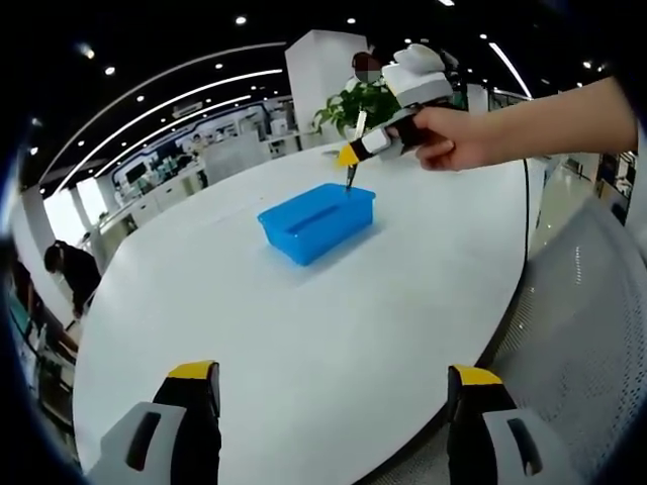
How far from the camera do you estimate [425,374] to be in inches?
6.32

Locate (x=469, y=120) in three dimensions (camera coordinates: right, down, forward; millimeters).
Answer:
(130, -137, 142)

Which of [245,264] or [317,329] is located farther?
[245,264]

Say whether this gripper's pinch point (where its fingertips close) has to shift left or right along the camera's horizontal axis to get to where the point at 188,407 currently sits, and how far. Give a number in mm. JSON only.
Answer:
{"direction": "left", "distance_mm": 61}

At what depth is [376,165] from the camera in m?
0.658

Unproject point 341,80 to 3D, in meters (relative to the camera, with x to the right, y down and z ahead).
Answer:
(0.078, -2.653, 2.279)

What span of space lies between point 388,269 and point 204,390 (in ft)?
0.805

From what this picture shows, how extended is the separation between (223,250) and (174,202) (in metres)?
2.357

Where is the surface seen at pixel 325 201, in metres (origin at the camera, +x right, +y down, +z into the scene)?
(-0.021, -0.119, 0.409)

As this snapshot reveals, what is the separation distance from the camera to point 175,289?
30.3 centimetres

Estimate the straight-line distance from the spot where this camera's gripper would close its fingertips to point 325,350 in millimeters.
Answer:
88

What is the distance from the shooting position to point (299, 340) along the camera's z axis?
21.0cm

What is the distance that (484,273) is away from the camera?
0.777 feet

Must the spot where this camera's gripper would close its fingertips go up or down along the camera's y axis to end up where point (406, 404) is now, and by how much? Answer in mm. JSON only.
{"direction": "down", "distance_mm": 61}

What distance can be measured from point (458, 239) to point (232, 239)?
16.53 inches

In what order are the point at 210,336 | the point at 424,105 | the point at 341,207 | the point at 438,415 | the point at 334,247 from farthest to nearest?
the point at 341,207 → the point at 334,247 → the point at 210,336 → the point at 424,105 → the point at 438,415

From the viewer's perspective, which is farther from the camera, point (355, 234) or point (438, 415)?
point (355, 234)

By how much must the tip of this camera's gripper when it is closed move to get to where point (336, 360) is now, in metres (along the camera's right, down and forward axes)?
(-0.003, 0.035, 0.072)

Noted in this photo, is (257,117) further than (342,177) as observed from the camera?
Yes

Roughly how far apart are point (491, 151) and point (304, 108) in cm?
353.0

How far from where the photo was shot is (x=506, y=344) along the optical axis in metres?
0.158

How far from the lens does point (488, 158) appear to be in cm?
15.7

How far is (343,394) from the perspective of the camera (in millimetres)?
160

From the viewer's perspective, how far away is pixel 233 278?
30.2 centimetres

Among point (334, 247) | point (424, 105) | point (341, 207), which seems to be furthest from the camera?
point (341, 207)

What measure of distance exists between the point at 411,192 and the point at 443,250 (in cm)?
22.1

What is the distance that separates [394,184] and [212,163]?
1.461m
